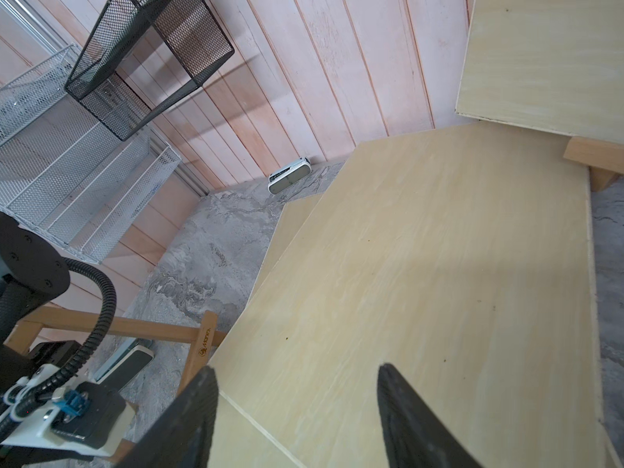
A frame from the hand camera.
Q1. The flat plywood boards near (446, 263) is how far from the camera (cm)? No need to be exact. Number only.
A1. 26

Q2. How far is the spot at pixel (288, 162) from me, looking through this camera (cm)? No need to be exact. Number only.
A2. 65

Q3. Give the depth of the spot at pixel (56, 50) relative to the camera. (Unit: cm) No need to be exact. Number only.
A3. 56

